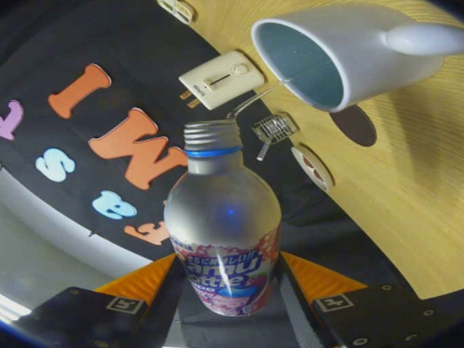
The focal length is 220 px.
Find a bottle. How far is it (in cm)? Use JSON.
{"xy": [223, 223], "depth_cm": 10.3}
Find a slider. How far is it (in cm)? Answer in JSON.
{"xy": [221, 78], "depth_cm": 41.5}
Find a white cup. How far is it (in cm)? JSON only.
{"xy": [360, 51], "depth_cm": 6.8}
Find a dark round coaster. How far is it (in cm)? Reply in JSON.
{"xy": [354, 126], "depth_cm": 26.8}
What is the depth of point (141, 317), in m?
0.07
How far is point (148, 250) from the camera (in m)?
1.40
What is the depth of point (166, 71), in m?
0.69
